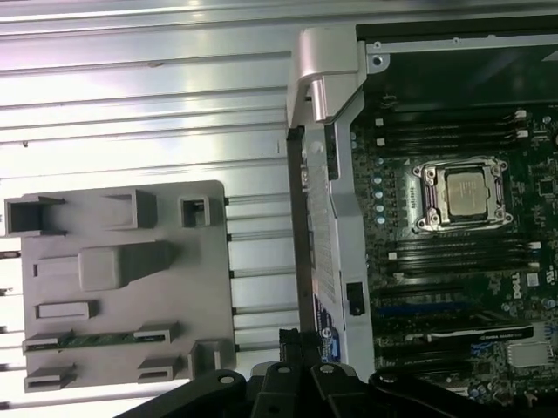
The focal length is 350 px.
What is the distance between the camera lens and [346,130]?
225 mm

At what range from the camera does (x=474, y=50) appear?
0.220 meters

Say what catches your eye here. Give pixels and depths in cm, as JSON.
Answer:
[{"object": "tray", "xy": [123, 305], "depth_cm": 36.2}, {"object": "socket", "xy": [461, 194], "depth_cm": 35.5}]

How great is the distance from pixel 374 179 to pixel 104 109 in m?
0.302

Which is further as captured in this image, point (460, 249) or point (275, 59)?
point (275, 59)

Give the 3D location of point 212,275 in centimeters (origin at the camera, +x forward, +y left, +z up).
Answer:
(36.7, 6.9, -6.5)

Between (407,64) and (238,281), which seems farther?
(238,281)

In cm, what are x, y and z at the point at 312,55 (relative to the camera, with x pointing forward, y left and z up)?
(21.3, -2.2, 9.8)

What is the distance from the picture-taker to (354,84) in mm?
213

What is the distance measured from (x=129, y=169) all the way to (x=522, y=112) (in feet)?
1.366

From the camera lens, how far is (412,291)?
0.356m

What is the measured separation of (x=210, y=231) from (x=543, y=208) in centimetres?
35.5

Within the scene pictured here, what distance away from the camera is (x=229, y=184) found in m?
0.377

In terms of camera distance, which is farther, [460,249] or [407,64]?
[460,249]

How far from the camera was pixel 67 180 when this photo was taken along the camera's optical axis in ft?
1.227

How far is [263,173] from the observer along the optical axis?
1.239ft

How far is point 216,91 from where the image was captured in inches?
14.98

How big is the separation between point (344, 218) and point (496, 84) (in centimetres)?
21.9
